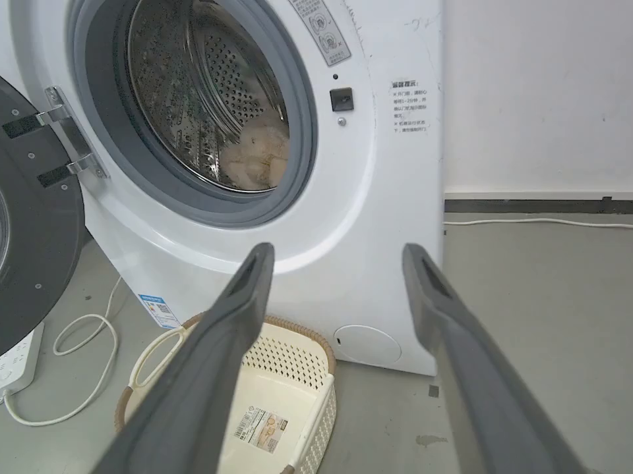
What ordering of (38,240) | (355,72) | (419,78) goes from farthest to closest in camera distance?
(38,240)
(355,72)
(419,78)

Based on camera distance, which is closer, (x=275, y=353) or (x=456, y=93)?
(x=275, y=353)

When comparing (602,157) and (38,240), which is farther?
(602,157)

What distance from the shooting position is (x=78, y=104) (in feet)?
1.454

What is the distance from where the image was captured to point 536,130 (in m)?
0.716

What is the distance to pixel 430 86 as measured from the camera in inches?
10.58

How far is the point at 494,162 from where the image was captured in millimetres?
794

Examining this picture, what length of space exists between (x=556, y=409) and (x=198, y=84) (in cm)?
82.5

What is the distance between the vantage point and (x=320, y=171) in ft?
1.244

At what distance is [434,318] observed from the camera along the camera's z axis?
80 millimetres

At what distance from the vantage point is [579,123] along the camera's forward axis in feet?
2.225

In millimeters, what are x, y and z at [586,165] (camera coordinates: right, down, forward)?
(636, -169, 721)

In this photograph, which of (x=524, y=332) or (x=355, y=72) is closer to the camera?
(x=355, y=72)

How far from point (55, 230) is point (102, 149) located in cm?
13.6

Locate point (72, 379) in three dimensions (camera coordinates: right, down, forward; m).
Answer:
(-0.541, 0.317, 0.717)

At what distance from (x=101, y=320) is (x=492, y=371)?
1.014 m

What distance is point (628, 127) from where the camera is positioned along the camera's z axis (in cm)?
64.7

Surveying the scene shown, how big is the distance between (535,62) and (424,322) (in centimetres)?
80.4

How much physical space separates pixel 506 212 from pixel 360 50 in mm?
750

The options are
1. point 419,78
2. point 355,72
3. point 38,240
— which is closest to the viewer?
point 419,78

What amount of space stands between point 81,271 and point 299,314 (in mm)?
918

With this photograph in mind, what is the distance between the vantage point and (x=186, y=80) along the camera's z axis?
586 millimetres

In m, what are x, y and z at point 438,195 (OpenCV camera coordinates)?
(0.124, -0.043, 0.326)
